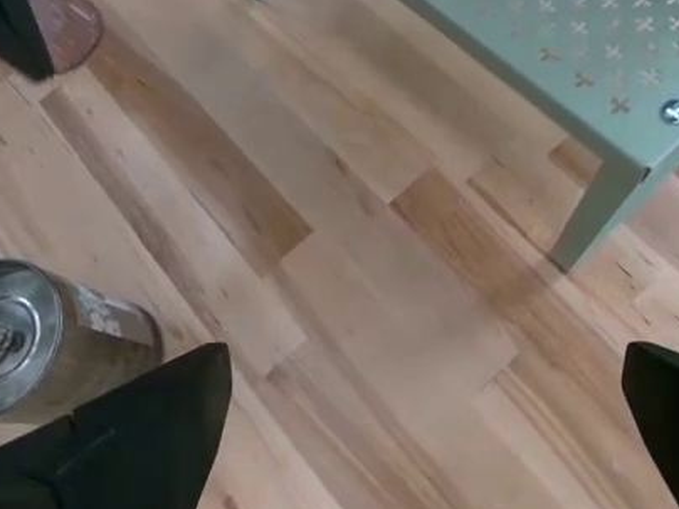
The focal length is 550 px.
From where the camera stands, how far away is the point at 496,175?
32.9cm

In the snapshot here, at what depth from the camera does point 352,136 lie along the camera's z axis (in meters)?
0.360

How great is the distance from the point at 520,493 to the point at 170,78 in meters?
0.359

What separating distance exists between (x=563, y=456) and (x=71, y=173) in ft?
1.208

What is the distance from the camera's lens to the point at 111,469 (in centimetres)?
6.9

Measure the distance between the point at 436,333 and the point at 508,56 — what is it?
0.161 meters

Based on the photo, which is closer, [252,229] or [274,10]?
[252,229]

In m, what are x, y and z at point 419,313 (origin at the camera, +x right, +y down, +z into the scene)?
(0.047, 0.034, 0.312)

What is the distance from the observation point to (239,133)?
380 mm

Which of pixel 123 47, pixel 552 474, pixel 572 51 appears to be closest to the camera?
pixel 572 51

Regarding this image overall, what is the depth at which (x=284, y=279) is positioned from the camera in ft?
1.106

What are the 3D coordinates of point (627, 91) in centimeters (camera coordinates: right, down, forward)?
(10.0, -5.7, 18.2)

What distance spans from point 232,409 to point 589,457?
0.197 meters

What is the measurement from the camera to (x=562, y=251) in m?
0.282

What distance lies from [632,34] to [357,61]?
0.716 feet

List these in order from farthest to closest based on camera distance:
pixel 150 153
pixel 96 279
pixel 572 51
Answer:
pixel 150 153 → pixel 96 279 → pixel 572 51

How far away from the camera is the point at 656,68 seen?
182mm

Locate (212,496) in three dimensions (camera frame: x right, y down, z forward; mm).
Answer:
(-70, 135, 304)

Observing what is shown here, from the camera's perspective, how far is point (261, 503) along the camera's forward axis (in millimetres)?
297

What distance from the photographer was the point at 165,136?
15.46 inches

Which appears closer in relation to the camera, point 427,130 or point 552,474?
point 552,474

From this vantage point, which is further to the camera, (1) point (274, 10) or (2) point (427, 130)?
(1) point (274, 10)

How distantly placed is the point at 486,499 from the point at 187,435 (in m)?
0.231
